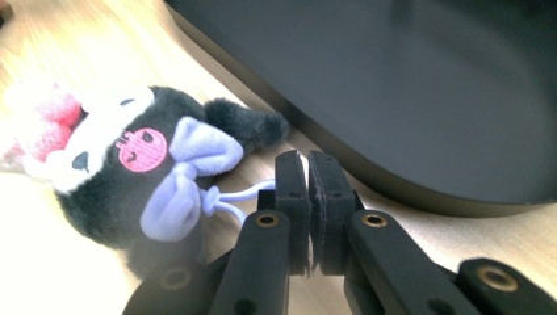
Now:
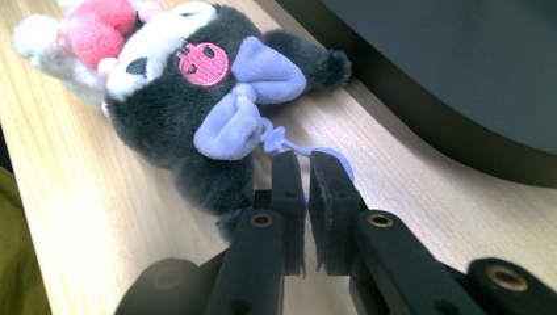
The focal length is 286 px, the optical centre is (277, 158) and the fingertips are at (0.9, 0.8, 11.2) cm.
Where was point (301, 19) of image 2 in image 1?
[245, 80]
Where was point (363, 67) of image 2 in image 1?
[302, 120]
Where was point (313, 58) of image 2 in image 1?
[250, 123]
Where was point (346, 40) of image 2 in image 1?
[281, 102]
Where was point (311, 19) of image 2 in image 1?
[251, 82]
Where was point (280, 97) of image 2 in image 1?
[219, 169]
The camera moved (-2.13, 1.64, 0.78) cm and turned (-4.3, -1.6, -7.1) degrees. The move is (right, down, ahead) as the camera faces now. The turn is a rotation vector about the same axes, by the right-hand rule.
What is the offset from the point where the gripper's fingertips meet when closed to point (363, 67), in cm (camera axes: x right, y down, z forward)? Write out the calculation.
Match in image 1: (302, 120)
Lens distortion: small
Corrected for the turn = (302, 120) rotated by (4.3, 1.6, 7.1) degrees = (316, 102)
Disparity in x = 316 - 363 = -47 px
Pixels from centre = 316 - 277 = 39 px
Depth = (focal length * move right - pixels from centre * move ahead) / disparity = (286 * (-2.13) - 39 * 0.78) / (-47) = (-609.18 - 30.42) / (-47) = -639.6 / (-47) = 13.6 cm
Right of the camera = (x - centre x) * depth / focal length = (363 - 277) * 13.6 / 286 = 4.1 cm
Down from the camera = (y - centre y) * depth / focal length = (67 - 158) * 13.6 / 286 = -4.3 cm
Offset = (right, down, depth) - fingertips = (4.1, -4.3, 13.6) - (0.9, 0.8, 11.2) = (3.2, -5.1, 2.4) cm
Would closing now pinch that exact spot? no
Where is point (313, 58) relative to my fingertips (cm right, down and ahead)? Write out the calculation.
Match in image 1: (250, 123)
Lens distortion: small
Corrected for the turn = (250, 123) rotated by (4.3, 1.6, 7.1) degrees = (264, 98)
Disparity in x = 264 - 313 = -49 px
Pixels from centre = 264 - 277 = -13 px
Depth = (focal length * move right - pixels from centre * move ahead) / disparity = (286 * (-2.13) - (-13) * 0.78) / (-49) = (-609.18 - (-10.14)) / (-49) = -599.04 / (-49) = 12.2 cm
Right of the camera = (x - centre x) * depth / focal length = (313 - 277) * 12.2 / 286 = 1.5 cm
Down from the camera = (y - centre y) * depth / focal length = (58 - 158) * 12.2 / 286 = -4.3 cm
Offset = (right, down, depth) - fingertips = (1.5, -4.3, 12.2) - (0.9, 0.8, 11.2) = (0.6, -5.1, 1.0) cm
Would closing now pinch that exact spot? no
